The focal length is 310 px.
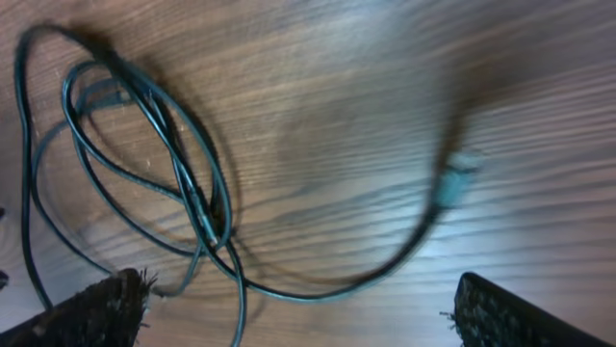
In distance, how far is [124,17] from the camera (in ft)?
0.524

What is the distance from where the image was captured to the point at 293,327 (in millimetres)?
233

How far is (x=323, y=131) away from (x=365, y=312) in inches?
4.91

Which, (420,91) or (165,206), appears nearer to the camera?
(420,91)

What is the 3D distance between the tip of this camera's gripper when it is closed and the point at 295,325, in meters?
0.158

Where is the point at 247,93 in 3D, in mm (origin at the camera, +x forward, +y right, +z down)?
(157, -29, -40)

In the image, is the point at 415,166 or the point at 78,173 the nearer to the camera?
the point at 415,166

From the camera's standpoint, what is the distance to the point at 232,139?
0.173m

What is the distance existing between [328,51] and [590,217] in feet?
0.432

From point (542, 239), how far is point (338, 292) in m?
0.114

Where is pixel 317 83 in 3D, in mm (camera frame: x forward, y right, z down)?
(143, 5, -41)

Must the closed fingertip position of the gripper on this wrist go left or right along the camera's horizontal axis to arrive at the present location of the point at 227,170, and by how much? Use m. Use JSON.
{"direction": "left", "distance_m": 0.045}

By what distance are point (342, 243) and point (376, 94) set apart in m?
0.088

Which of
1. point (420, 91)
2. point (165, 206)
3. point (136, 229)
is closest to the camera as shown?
point (420, 91)

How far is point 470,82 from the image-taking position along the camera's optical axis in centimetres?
12.3

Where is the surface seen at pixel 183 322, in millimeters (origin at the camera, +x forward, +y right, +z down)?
(284, -111, 137)

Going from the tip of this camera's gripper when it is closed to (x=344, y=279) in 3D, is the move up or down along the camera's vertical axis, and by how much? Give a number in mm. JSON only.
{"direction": "down", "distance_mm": 31}

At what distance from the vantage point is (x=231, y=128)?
0.170 meters

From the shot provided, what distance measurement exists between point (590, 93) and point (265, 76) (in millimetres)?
129

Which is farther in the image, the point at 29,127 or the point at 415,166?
the point at 29,127

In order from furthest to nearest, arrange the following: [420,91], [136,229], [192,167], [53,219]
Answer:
[53,219] > [136,229] > [192,167] > [420,91]

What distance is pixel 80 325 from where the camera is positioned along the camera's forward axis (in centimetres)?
6.5

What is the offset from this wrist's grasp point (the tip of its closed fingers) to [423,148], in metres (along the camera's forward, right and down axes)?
(0.046, 0.053, -0.045)

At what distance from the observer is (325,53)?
0.445 ft

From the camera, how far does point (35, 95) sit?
0.686ft

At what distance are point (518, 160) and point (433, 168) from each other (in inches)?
1.31

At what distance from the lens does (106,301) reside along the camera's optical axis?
7.3 cm
